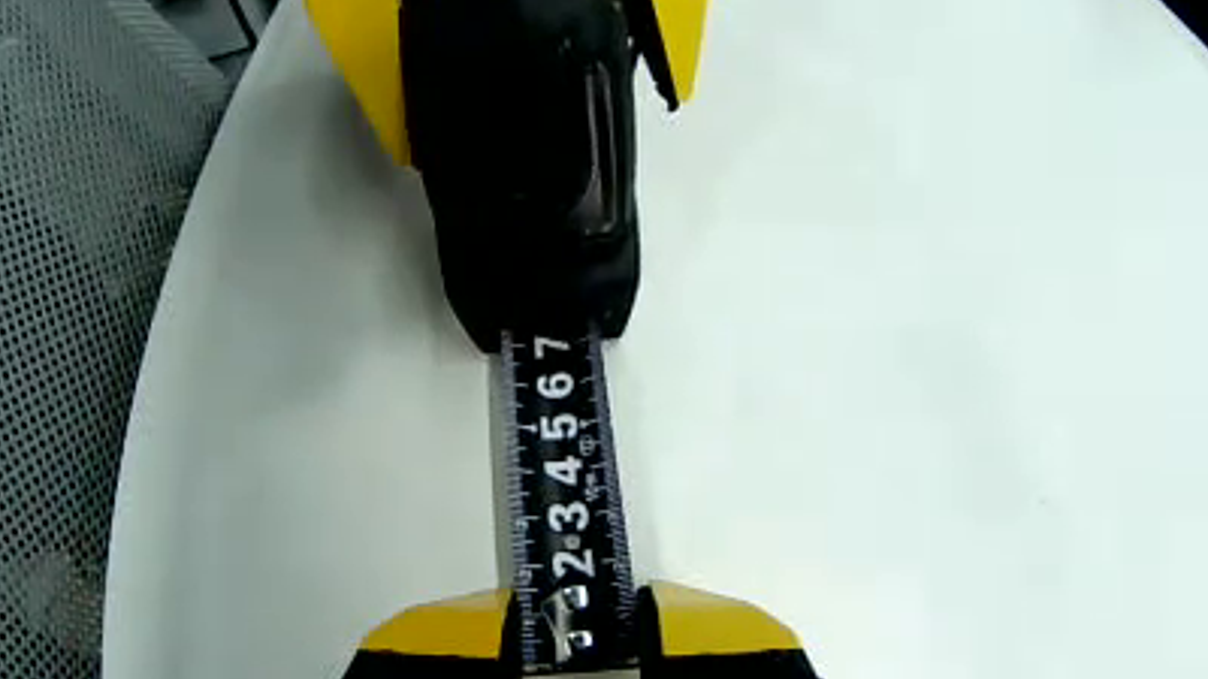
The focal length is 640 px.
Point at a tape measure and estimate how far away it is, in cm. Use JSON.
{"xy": [575, 589], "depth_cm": 11.6}
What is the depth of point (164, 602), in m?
0.13
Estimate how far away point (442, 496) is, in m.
0.14
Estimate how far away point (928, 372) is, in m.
0.15
